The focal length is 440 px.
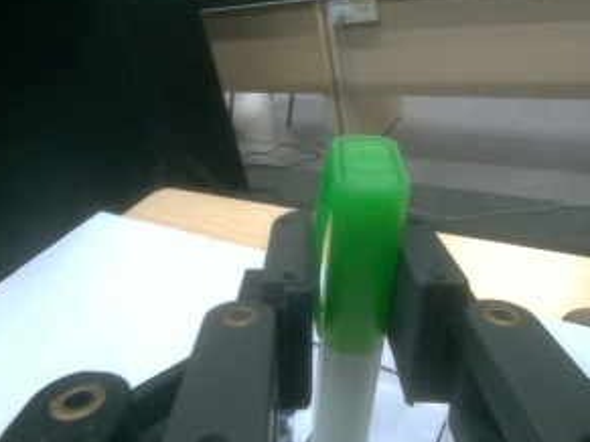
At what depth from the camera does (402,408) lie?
276 mm

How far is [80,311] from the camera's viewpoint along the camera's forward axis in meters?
0.421

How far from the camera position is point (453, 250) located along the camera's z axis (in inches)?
16.19

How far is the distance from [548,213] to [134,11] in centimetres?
142.9

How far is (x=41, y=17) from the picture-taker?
1054 millimetres

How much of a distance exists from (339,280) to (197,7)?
1.327 m

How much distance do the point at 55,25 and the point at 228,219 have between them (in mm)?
883

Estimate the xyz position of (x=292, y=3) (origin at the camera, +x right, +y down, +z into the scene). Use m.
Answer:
(-0.006, -0.798, 1.597)

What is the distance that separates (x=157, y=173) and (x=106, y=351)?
1.099 meters

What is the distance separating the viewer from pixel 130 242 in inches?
19.77

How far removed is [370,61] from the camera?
5.296 ft

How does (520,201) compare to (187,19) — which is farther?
(520,201)

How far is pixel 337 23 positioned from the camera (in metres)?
1.565

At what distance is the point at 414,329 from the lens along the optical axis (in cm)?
7.5

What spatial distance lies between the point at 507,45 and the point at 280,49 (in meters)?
0.842

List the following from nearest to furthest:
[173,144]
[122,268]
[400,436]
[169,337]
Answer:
1. [400,436]
2. [169,337]
3. [122,268]
4. [173,144]

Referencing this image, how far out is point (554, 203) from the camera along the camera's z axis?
4.847 ft

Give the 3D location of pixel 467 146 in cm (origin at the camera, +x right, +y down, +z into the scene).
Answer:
(75.2, -32.3, 189.3)

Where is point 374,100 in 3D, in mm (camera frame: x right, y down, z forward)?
(354, -539, 1950)

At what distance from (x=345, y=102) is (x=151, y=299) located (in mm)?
1485

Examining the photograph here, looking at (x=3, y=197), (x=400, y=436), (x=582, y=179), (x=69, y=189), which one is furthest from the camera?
(x=582, y=179)

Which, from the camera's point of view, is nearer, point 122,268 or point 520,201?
point 122,268

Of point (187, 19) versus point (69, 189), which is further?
point (187, 19)
